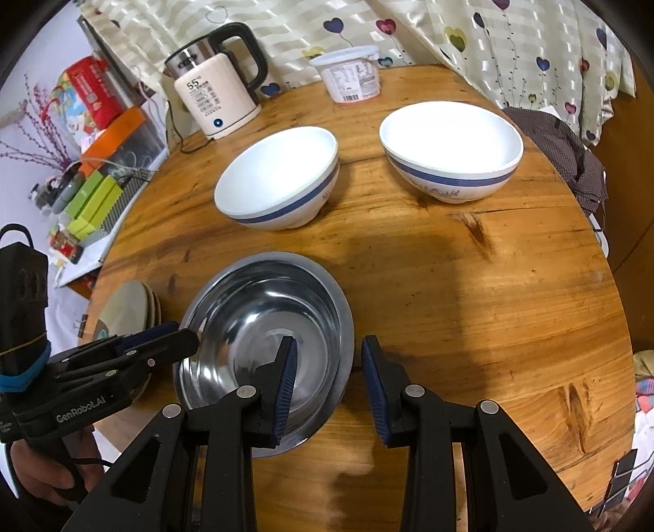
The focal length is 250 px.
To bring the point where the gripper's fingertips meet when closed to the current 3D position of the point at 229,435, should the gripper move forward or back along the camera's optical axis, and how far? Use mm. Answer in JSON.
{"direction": "back", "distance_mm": 73}

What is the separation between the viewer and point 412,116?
17.5cm

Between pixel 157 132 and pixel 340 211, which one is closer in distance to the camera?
pixel 340 211

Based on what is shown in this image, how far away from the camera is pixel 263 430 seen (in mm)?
65

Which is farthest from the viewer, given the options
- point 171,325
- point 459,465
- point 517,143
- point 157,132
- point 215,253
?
point 157,132

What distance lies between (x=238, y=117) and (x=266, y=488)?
58.7 cm

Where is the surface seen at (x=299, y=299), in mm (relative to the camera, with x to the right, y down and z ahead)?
(-18, 15, 171)

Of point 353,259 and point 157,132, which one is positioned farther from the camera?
point 157,132

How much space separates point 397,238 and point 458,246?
0.157 ft

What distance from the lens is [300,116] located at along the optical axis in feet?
1.222

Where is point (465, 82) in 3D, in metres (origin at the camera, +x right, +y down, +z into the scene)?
(0.261, -0.368, 0.310)

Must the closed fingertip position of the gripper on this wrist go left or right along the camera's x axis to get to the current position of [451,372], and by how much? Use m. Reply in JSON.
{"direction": "right", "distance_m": 0.074}

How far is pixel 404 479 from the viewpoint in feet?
0.349

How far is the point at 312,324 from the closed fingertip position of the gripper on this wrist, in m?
0.042

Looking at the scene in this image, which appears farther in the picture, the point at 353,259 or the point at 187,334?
the point at 353,259

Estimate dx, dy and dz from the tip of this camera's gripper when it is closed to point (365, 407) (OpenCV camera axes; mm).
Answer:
(23, 42, 8)

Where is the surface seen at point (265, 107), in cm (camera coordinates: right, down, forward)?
(-14.1, -39.2, 47.1)

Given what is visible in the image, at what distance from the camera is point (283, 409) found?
81 millimetres

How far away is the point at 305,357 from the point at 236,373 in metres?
0.055

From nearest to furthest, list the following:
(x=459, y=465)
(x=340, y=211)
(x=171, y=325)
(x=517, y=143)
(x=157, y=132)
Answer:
(x=459, y=465) < (x=517, y=143) < (x=171, y=325) < (x=340, y=211) < (x=157, y=132)

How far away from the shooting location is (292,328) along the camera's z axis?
0.174 m

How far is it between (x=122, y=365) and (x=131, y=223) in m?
0.468

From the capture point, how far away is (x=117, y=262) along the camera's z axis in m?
0.353

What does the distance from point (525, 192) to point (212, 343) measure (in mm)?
297

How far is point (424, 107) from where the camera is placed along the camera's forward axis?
0.173 metres

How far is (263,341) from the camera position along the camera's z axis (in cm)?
17.6

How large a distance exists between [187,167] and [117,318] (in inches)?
13.60
